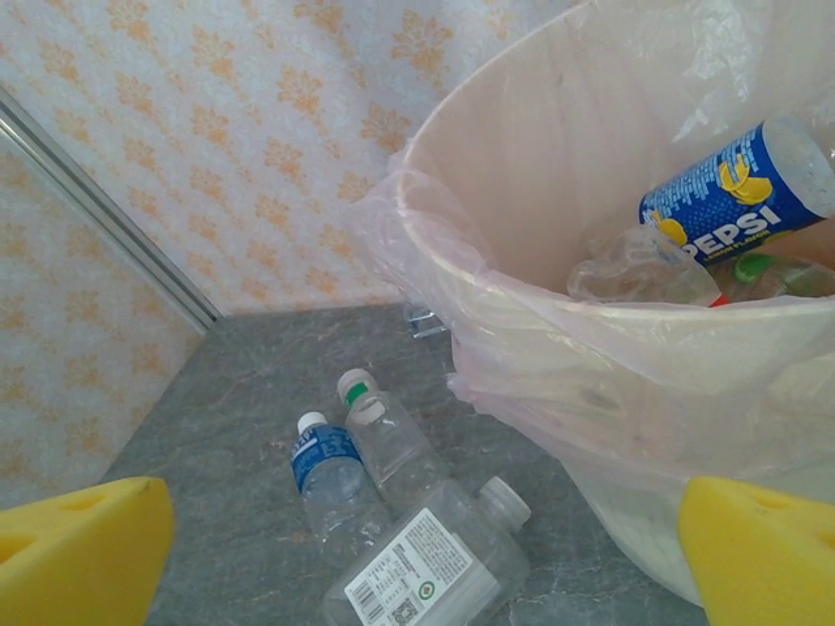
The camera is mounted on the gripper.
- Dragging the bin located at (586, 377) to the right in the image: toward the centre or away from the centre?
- Away from the centre.
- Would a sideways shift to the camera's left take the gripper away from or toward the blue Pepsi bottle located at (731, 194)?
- Away from.
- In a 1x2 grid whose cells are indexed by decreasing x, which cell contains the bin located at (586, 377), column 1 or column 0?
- Column 0.
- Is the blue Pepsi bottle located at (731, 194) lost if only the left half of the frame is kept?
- Yes.
